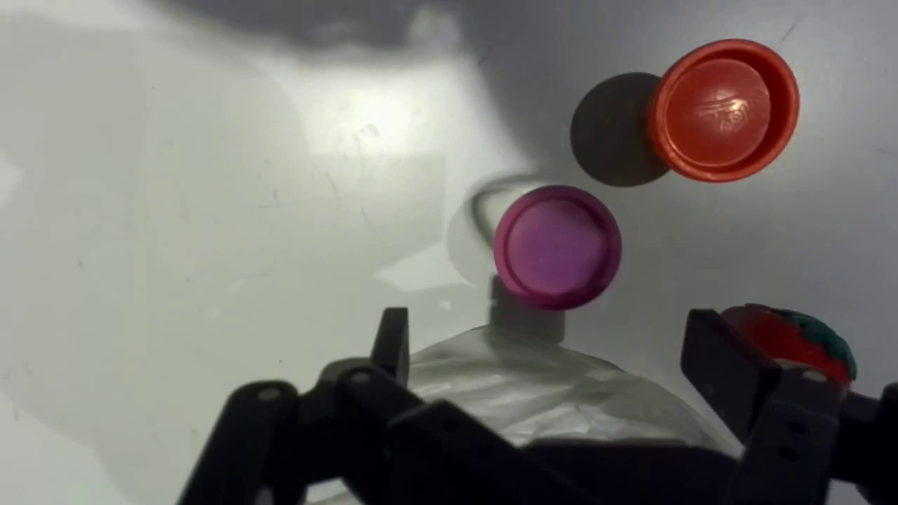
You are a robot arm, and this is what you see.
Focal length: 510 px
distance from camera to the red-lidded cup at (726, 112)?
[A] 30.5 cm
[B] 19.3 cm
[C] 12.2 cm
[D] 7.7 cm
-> [B]
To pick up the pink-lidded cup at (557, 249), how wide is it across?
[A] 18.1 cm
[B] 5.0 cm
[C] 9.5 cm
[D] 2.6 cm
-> [B]
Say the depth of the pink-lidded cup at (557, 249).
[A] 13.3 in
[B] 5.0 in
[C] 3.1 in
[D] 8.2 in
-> [D]
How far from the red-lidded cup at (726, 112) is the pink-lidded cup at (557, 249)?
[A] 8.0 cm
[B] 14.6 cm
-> [A]
